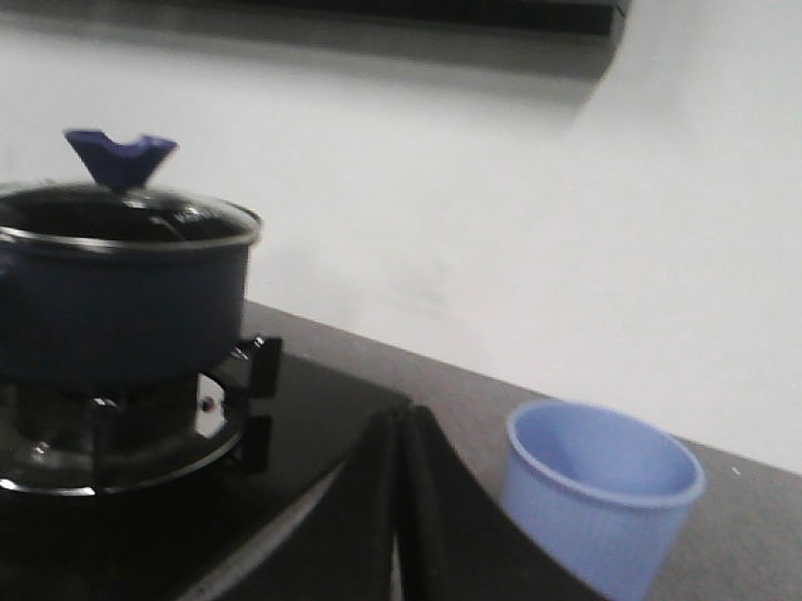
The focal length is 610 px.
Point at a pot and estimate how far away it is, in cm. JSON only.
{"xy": [123, 272], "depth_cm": 31.8}
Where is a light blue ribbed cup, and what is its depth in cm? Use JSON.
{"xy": [585, 463], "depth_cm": 29.7}
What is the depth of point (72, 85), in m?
0.75
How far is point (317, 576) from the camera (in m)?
0.06
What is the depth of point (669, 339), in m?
0.51
